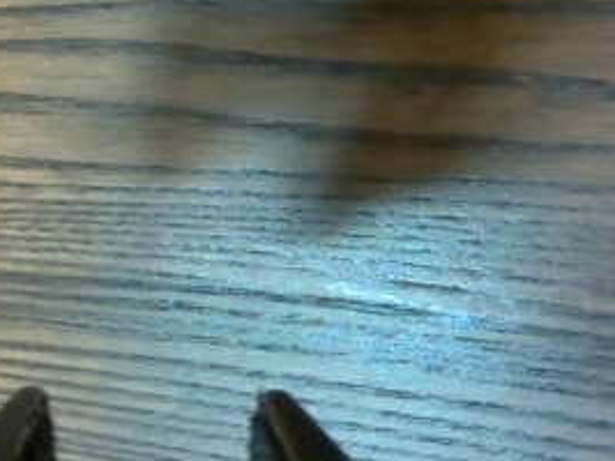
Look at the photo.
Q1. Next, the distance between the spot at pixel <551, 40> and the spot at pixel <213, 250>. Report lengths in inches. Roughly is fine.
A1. about 2 inches

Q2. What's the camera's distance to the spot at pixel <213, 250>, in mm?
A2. about 118 millimeters

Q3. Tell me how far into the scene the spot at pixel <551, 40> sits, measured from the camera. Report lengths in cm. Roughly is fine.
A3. about 10 centimeters

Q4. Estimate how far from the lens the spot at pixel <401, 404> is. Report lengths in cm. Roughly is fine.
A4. about 13 centimeters

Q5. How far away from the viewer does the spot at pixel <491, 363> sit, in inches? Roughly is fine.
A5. about 5 inches

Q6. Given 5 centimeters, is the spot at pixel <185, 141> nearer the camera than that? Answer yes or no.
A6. no

